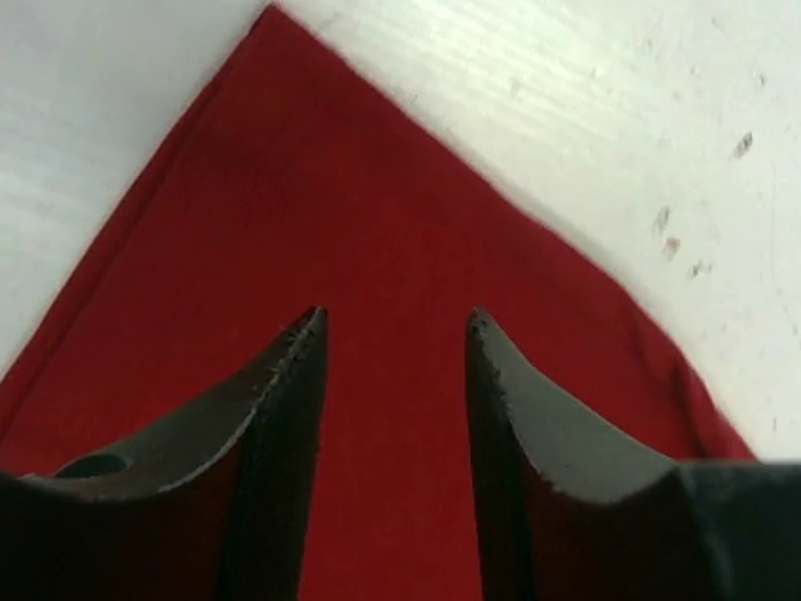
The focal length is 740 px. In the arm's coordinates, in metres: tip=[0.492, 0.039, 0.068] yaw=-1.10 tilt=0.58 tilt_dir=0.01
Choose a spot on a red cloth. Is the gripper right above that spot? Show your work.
Red cloth: at (293, 193)
Where the gripper would land: (340, 264)
Offset right in the picture ≈ -0.012 m
Offset up in the picture ≈ 0.021 m
Picture right, in the arm's axes = (cos(yaw), sin(yaw)) = (cos(-1.10), sin(-1.10)) = (0.454, -0.891)
Picture up, in the arm's axes = (-sin(yaw), cos(yaw)) = (0.891, 0.454)
Move = offset right * picture right + offset up * picture up = -0.012 * (0.454, -0.891) + 0.021 * (0.891, 0.454) = (0.013, 0.020) m
New position = tip + move = (0.492, 0.039) + (0.013, 0.020) = (0.505, 0.059) m
Length of the move = sqrt(0.013^2 + 0.020^2) = 0.024 m
Lined up (within 0.02 m)? 0.024 >= 0.02, so no
